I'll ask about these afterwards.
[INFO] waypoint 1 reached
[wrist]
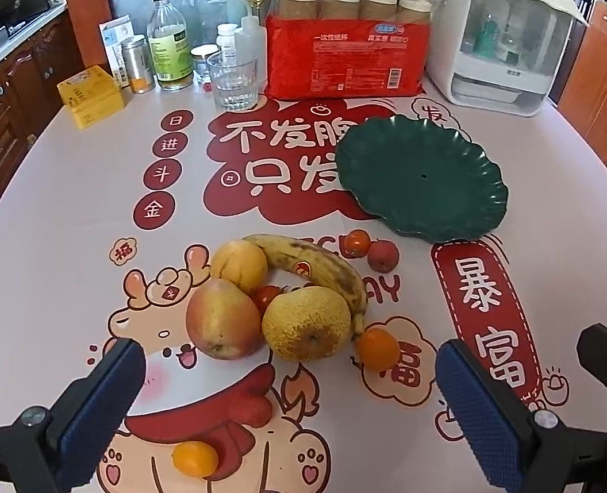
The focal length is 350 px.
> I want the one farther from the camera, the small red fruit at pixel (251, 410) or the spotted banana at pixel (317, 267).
The spotted banana
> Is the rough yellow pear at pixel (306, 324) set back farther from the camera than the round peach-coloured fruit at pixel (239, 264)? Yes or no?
No
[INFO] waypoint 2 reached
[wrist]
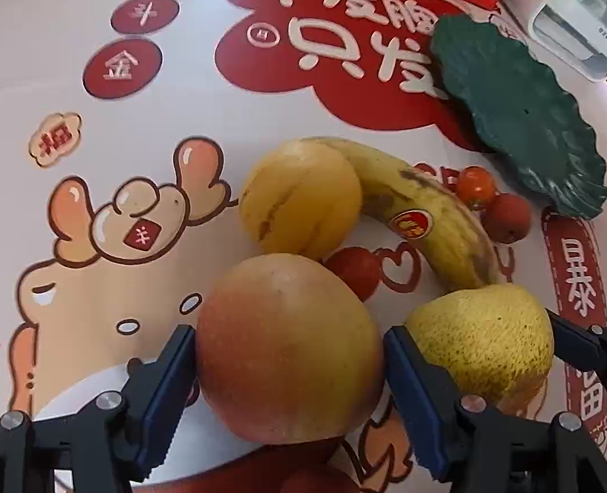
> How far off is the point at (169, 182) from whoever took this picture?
17.4 centimeters
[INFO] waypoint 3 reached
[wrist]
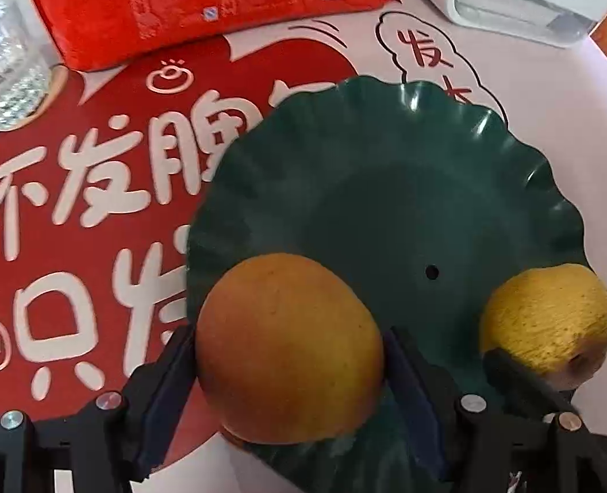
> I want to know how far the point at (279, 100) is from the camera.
21.6 centimeters
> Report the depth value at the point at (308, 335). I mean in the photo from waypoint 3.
9.0 centimeters
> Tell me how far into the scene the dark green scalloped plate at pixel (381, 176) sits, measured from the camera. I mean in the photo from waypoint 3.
19.3 centimeters
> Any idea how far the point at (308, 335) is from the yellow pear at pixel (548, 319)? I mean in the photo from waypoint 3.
10.0 centimeters
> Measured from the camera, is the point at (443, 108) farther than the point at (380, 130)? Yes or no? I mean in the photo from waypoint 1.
Yes
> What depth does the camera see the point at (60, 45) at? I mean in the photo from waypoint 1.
139.7 centimeters
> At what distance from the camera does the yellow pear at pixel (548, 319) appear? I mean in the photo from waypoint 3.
11.5 centimeters
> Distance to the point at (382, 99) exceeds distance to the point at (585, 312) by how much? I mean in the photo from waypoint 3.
8.7 centimeters
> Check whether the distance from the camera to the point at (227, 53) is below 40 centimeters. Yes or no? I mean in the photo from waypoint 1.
No
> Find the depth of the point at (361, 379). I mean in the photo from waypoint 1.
30.0 centimeters
